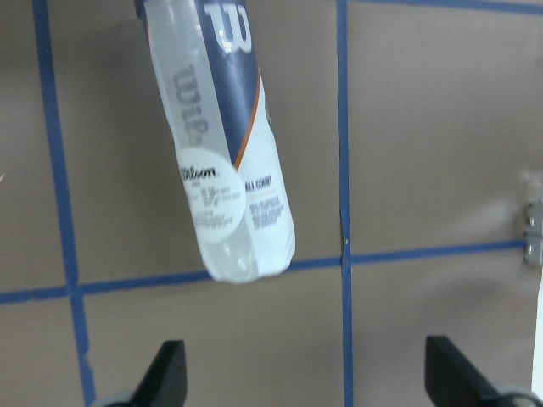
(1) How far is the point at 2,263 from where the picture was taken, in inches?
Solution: About 11.9in.
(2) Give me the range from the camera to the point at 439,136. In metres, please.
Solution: About 0.384m.
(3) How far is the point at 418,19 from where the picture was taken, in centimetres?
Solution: About 36.2cm.
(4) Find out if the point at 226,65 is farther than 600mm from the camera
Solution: No.
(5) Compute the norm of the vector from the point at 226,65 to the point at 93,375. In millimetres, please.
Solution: About 274mm.
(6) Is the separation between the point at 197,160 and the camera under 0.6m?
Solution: Yes.
